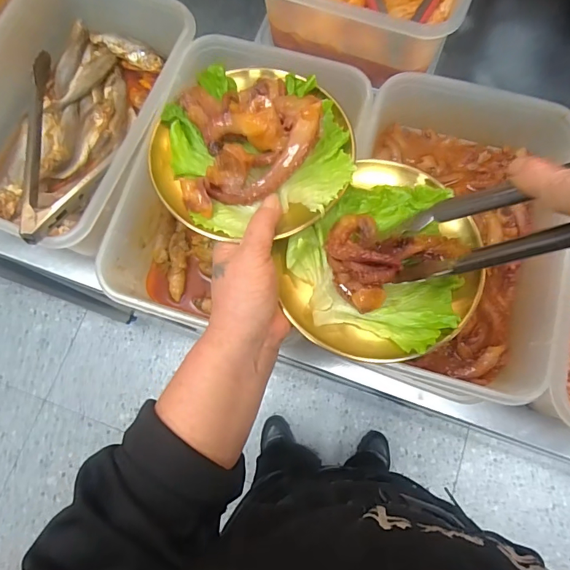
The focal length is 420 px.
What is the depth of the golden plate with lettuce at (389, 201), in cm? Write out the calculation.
Edge pixels: (277, 271), (485, 271)
Real size: about 15.7 cm
Size in the image = 485 - 277 = 208 px
Distance = focal length * real size / size in the image = 420 * 15.7 / 208 = 31.7 cm
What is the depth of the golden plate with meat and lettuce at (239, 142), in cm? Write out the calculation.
Edge pixels: (149, 150), (355, 150)
Real size: about 16.5 cm
Size in the image = 355 - 149 = 206 px
Distance = focal length * real size / size in the image = 420 * 16.5 / 206 = 33.6 cm
